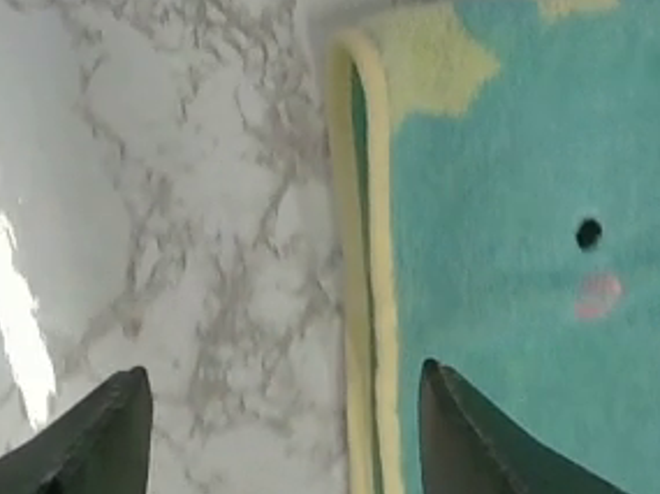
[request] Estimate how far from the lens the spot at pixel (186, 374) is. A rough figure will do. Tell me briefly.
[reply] The spot at pixel (186, 374) has a depth from the camera of 24 centimeters.
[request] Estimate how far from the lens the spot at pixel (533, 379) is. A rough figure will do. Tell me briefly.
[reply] The spot at pixel (533, 379) has a depth from the camera of 25 centimeters.
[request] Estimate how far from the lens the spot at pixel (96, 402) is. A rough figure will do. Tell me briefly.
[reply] The spot at pixel (96, 402) has a depth from the camera of 12 centimeters.
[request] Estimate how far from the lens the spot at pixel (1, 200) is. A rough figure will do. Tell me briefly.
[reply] The spot at pixel (1, 200) has a depth from the camera of 21 centimeters.
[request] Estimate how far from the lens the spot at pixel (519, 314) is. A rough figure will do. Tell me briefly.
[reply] The spot at pixel (519, 314) has a depth from the camera of 25 centimeters.
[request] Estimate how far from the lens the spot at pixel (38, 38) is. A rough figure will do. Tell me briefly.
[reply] The spot at pixel (38, 38) has a depth from the camera of 21 centimeters.
